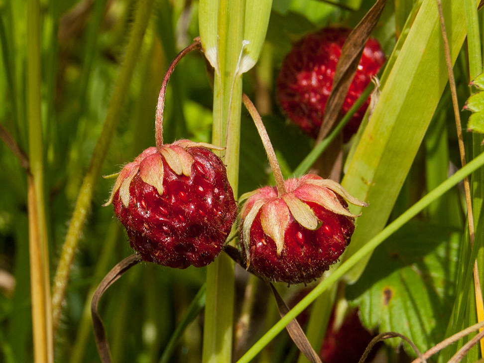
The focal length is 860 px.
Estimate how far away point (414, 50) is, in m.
0.093
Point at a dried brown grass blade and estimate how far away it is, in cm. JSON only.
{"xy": [104, 339], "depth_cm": 10.0}
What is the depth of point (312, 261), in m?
0.088
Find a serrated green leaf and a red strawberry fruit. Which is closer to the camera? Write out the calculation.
Serrated green leaf: at (410, 284), depth ≈ 11.5 cm
Red strawberry fruit: at (176, 199), depth ≈ 8.6 cm
Comparison: 8.6 < 11.5
Closer: red strawberry fruit
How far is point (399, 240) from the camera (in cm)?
11.9
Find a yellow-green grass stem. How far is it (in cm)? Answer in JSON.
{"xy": [102, 141], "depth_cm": 11.2}
